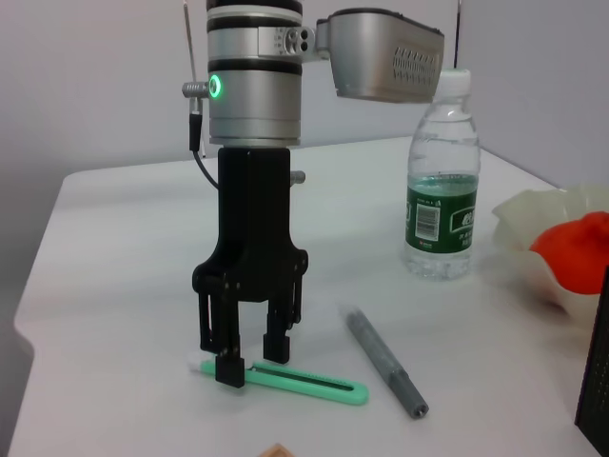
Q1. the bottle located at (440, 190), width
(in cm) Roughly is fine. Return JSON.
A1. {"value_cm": 6}

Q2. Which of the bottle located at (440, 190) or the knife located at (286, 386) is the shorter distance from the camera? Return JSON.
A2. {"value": "knife"}

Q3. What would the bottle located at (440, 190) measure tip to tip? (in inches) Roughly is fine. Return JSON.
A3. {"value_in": 7}

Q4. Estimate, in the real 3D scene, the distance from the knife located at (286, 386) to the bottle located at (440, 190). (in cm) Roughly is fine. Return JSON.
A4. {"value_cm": 21}

